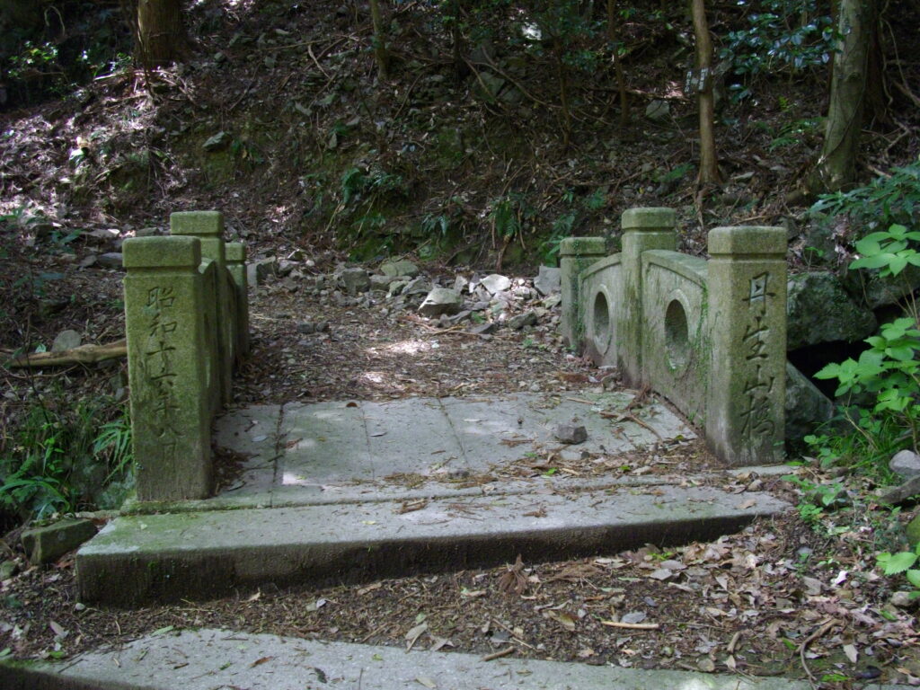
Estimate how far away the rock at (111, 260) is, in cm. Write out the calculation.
Opposite edges: (97, 261), (122, 261)
Physical span ≈ 22.8 cm
Span in the image = 122 - 97 = 25 px
Focal length ≈ 980 px
Depth = focal length × physical span / span in the image = 980 × 22.8 / 25 = 893.8 cm
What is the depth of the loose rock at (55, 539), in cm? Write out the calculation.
Opposite edges: (24, 552), (98, 527)
Physical span ≈ 28.4 cm
Span in the image = √((98 - 24)² + (552 - 527)²) = 78 px
Depth = focal length × physical span / span in the image = 980 × 28.4 / 78 = 356.8 cm
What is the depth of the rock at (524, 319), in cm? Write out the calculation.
Opposite edges: (507, 325), (538, 316)
Physical span ≈ 21.5 cm
Span in the image = √((538 - 507)² + (325 - 316)²) = 32 px
Depth = focal length × physical span / span in the image = 980 × 21.5 / 32 = 658.4 cm
